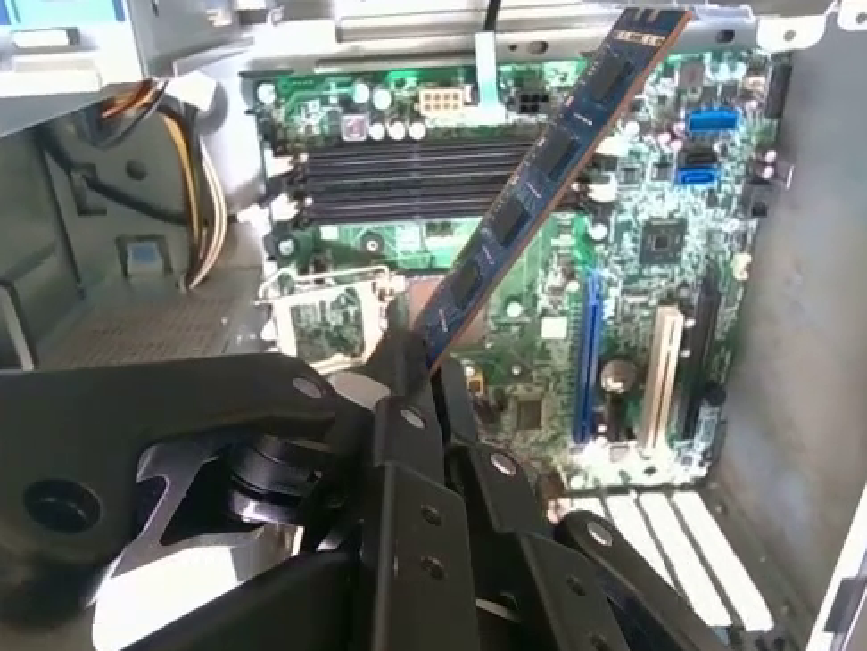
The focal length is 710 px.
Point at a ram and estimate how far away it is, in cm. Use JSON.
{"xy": [544, 182], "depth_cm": 14.2}
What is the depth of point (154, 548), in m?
0.09
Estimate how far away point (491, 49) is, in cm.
29.6
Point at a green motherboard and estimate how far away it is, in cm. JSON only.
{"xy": [643, 236], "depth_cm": 35.2}
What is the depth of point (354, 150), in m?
0.33
